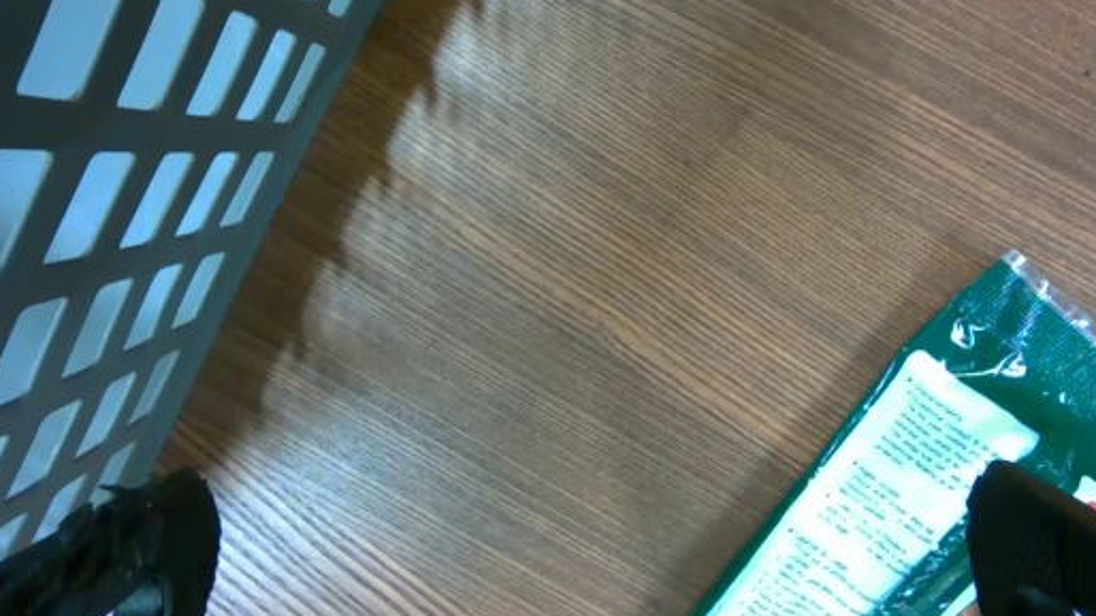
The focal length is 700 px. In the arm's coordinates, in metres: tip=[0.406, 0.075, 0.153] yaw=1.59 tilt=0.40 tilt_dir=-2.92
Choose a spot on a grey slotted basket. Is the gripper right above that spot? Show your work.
Grey slotted basket: at (154, 3)
Where the gripper would land: (643, 322)
Error right in the picture ≈ -0.097 m
Error up in the picture ≈ 0.083 m
Picture right, in the arm's axes = (cos(yaw), sin(yaw)) = (cos(1.59), sin(1.59)) = (-0.019, 1.000)
Picture up, in the arm's axes = (-sin(yaw), cos(yaw)) = (-1.000, -0.019)
Move = error right × picture right + error up × picture up = -0.097 × (-0.019, 1.000) + 0.083 × (-1.000, -0.019) = (-0.081, -0.099) m
Goal = tip + move = (0.406, 0.075) + (-0.081, -0.099) = (0.325, -0.024) m
Distance to move = √((-0.081)² + (-0.099)²) = 0.128 m
Lined up (within 0.02 m)? 0.128 ≥ 0.02, so no
